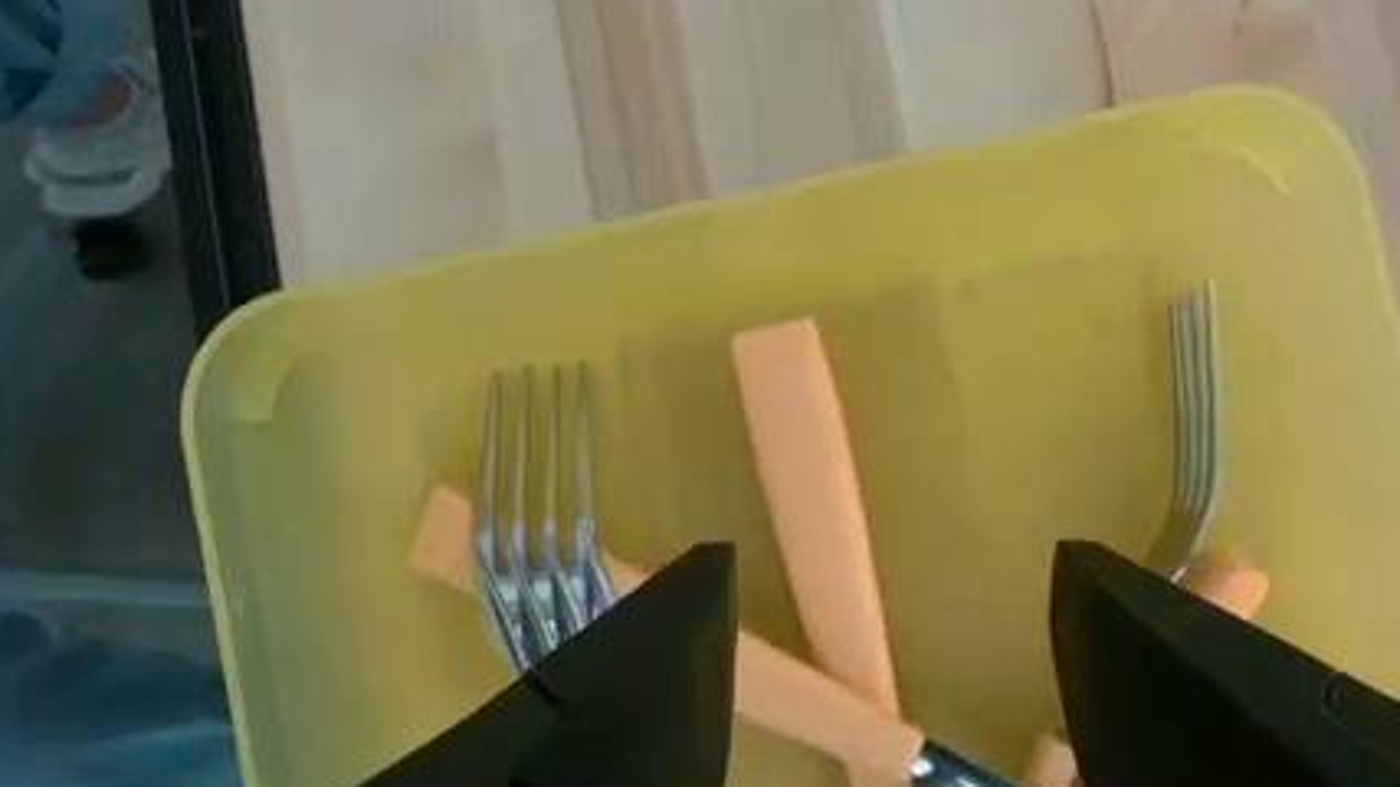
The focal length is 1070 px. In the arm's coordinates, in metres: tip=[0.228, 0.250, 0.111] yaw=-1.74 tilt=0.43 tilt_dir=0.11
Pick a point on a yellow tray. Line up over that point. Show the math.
Yellow tray: pixel (988, 263)
Spot straight below the gripper: (938, 535)
Offset right in the picture ≈ 0.011 m
Offset up in the picture ≈ 0.056 m
Picture right, in the arm's axes = (cos(yaw), sin(yaw)) = (cos(-1.74), sin(-1.74)) = (-0.168, -0.986)
Picture up, in the arm's axes = (-sin(yaw), cos(yaw)) = (0.986, -0.168)
Move = offset right × picture right + offset up × picture up = 0.011 × (-0.168, -0.986) + 0.056 × (0.986, -0.168) = (0.053, -0.020) m
Target = tip + move = (0.228, 0.250) + (0.053, -0.020) = (0.281, 0.230) m
Length of the move = √(0.053² + (-0.020)²) = 0.057 m
Lined up already (within 0.02 m)? 0.057 ≥ 0.02, so no
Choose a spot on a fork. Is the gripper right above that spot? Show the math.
Fork: pixel (1191, 319)
Spot straight below the gripper: (938, 535)
Offset right in the picture ≈ 0.051 m
Offset up in the picture ≈ 0.044 m
Picture right, in the arm's axes = (cos(yaw), sin(yaw)) = (cos(-1.74), sin(-1.74)) = (-0.168, -0.986)
Picture up, in the arm's axes = (-sin(yaw), cos(yaw)) = (0.986, -0.168)
Move = offset right × picture right + offset up × picture up = 0.051 × (-0.168, -0.986) + 0.044 × (0.986, -0.168) = (0.035, -0.058) m
Target = tip + move = (0.228, 0.250) + (0.035, -0.058) = (0.263, 0.192) m
Length of the move = √(0.035² + (-0.058)²) = 0.068 m
Lined up (within 0.02 m)? 0.068 ≥ 0.02, so no
